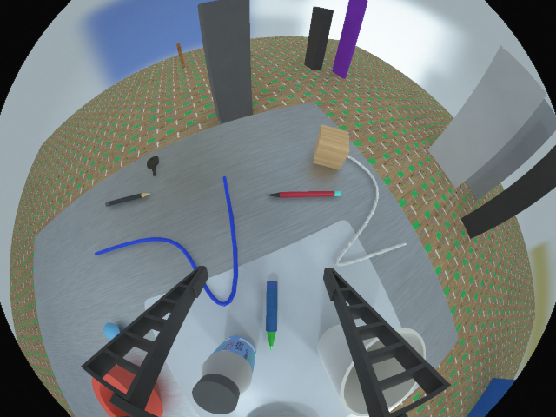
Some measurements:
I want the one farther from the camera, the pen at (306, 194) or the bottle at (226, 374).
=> the pen
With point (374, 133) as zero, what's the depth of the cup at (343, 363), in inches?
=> -53.8 in
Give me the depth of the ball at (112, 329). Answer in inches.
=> 5.6 in
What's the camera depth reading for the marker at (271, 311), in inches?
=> 7.5 in
